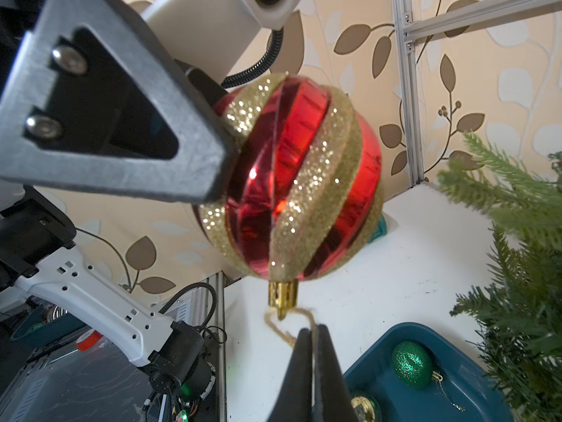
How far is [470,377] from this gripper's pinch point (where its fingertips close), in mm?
360

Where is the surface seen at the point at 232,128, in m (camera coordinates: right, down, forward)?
(-0.013, -0.021, 0.066)

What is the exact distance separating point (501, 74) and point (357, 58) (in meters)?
0.333

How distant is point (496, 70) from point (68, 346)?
131.7 centimetres

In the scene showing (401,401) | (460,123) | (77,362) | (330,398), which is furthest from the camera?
(77,362)

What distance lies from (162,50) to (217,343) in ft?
1.974

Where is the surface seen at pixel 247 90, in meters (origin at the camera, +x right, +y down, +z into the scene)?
(-0.009, -0.032, 0.068)

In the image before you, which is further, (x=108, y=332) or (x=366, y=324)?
(x=366, y=324)

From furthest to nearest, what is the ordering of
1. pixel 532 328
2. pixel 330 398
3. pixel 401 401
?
pixel 401 401
pixel 532 328
pixel 330 398

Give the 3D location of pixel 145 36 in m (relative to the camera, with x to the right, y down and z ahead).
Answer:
(-0.039, -0.047, 0.072)

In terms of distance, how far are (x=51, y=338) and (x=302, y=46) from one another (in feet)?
3.585

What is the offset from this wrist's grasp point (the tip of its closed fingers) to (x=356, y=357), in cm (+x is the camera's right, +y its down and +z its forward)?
(12.8, 20.0, 32.5)

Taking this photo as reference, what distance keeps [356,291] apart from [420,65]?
60.4 cm

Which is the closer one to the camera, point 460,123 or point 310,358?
point 310,358

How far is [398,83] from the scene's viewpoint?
669 millimetres

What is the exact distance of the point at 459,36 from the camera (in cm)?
48.6

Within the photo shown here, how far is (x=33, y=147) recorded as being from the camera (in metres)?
0.079

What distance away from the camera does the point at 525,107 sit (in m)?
0.408

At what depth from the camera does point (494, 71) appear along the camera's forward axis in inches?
17.36

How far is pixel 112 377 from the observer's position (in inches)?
24.77

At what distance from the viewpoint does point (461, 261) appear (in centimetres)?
47.4

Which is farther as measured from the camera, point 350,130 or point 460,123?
point 460,123

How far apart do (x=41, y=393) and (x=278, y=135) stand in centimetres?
98.3

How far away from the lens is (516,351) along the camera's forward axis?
160mm

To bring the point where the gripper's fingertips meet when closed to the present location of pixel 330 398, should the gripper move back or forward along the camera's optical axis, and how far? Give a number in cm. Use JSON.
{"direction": "back", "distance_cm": 3.5}

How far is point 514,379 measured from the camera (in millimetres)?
164

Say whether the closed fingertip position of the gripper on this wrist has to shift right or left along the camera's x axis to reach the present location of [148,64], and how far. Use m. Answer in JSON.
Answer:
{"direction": "left", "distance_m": 0.048}
